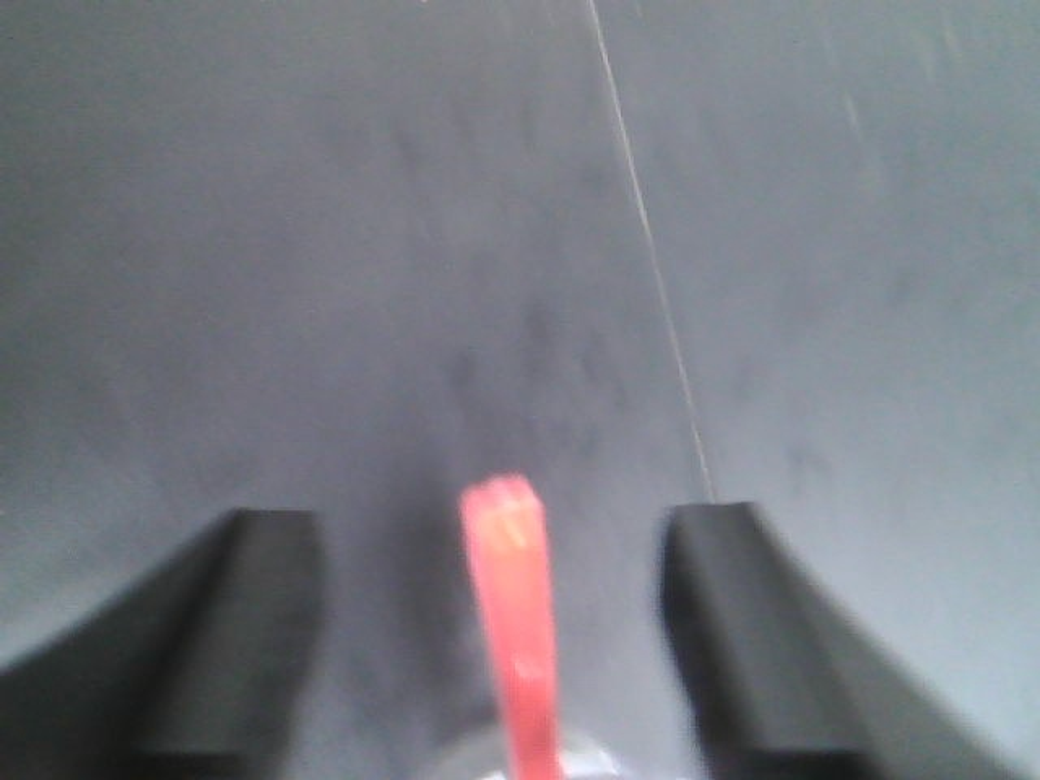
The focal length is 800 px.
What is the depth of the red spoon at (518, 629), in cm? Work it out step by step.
Real size: about 1.1 cm
Edges: (486, 634), (552, 624)
Size in the image = sqrt((552 - 486)^2 + (634 - 624)^2) = 67 px
Depth = focal length * real size / size in the image = 800 * 1.1 / 67 = 13.1 cm
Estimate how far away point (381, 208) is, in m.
0.226
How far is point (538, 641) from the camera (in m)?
0.125
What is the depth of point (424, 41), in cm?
24.4
